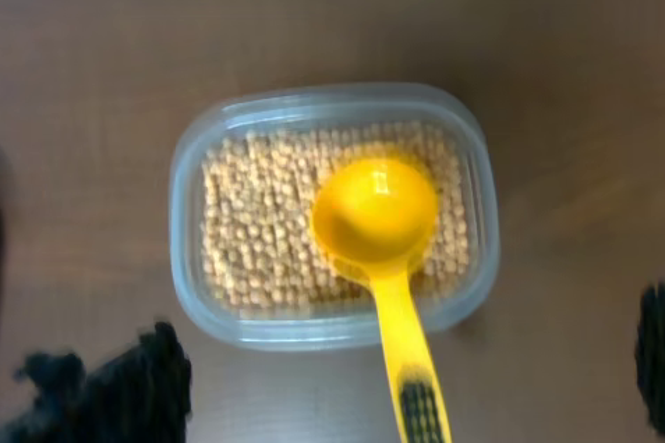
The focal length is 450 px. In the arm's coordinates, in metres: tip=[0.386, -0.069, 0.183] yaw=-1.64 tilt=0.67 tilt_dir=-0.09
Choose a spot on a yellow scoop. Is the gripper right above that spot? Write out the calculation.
Yellow scoop: at (375, 211)
Where the gripper would land: (391, 327)
Error right in the image ≈ -0.008 m
Error up in the image ≈ 0.058 m
Image right, in the arm's axes = (cos(yaw), sin(yaw)) = (cos(-1.64), sin(-1.64)) = (-0.069, -0.998)
Image up, in the arm's axes = (-sin(yaw), cos(yaw)) = (0.998, -0.069)
Move = error right × image right + error up × image up = -0.008 × (-0.069, -0.998) + 0.058 × (0.998, -0.069) = (0.058, 0.004) m
Goal = tip + move = (0.386, -0.069) + (0.058, 0.004) = (0.444, -0.065) m
Length of the move = √(0.058² + 0.004²) = 0.058 m
Lined up (within 0.02 m)? 0.058 ≥ 0.02, so no
